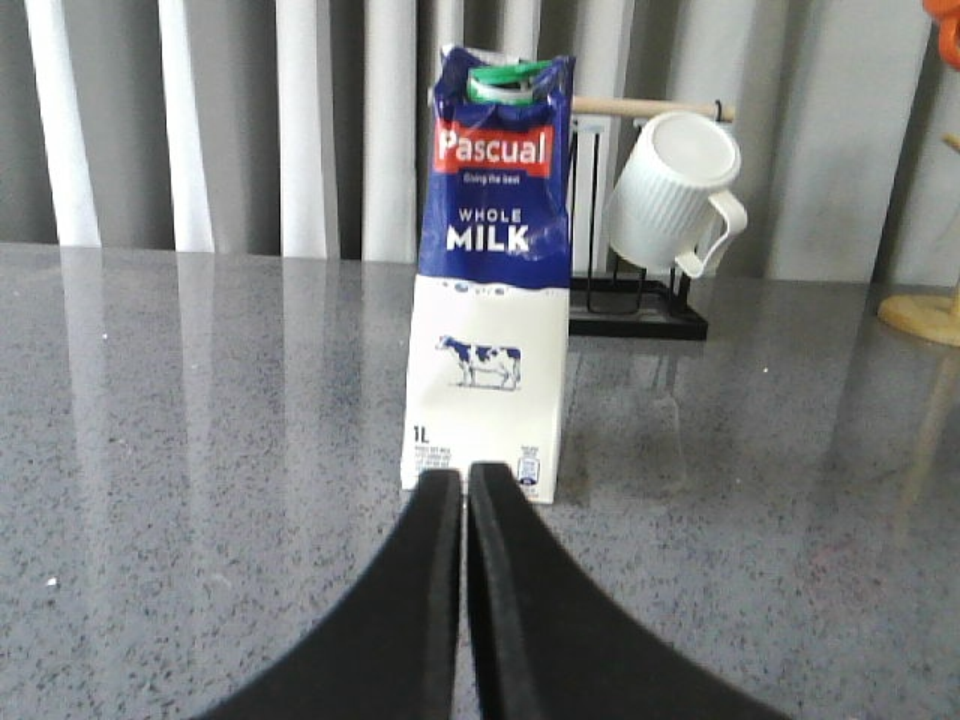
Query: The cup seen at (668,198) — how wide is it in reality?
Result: 10 cm.
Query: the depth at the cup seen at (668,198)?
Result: 54 cm.
